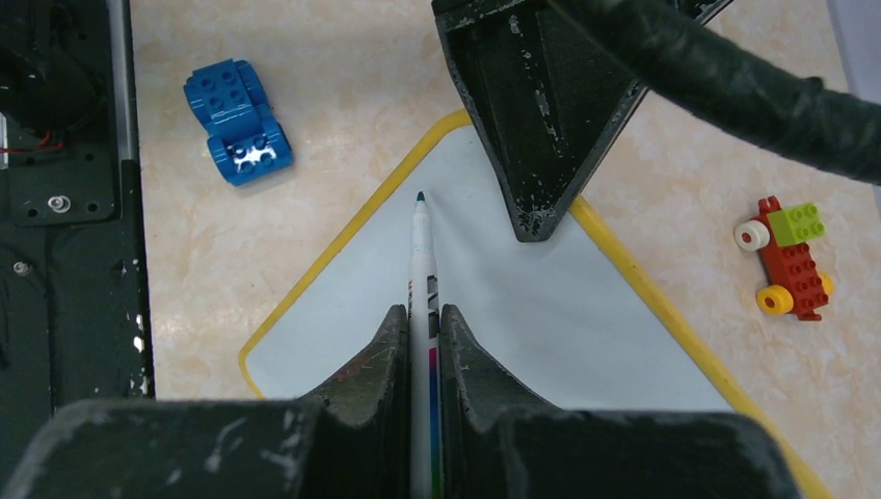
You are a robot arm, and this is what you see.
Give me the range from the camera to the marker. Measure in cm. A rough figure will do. Approximately 15cm
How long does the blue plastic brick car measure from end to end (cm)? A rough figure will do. Approximately 9cm
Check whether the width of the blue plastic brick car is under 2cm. No
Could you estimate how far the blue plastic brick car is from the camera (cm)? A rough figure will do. Approximately 36cm
